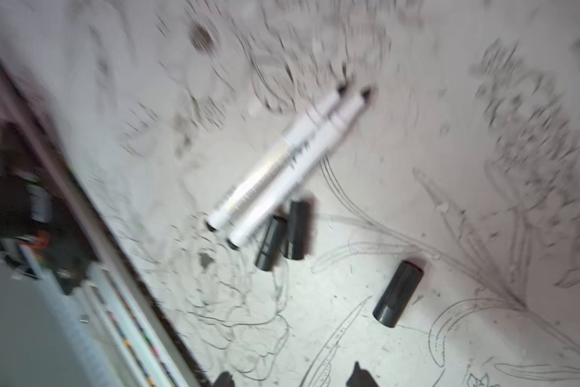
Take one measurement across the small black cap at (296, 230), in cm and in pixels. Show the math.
True size ≈ 3.5 cm
Opposite edges: (293, 259), (301, 201)
Size in the image = sqrt((301 - 293)^2 + (259 - 201)^2) = 59 px
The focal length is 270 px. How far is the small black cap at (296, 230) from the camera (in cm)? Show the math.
Depth = focal length * true size / size in the image = 270 * 3.5 / 59 = 16.0 cm
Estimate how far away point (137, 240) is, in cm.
25.1
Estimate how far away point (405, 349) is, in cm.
15.9
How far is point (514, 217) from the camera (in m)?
0.130
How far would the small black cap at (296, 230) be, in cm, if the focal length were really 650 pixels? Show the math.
Depth = focal length * true size / size in the image = 650 * 3.5 / 59 = 38.6 cm
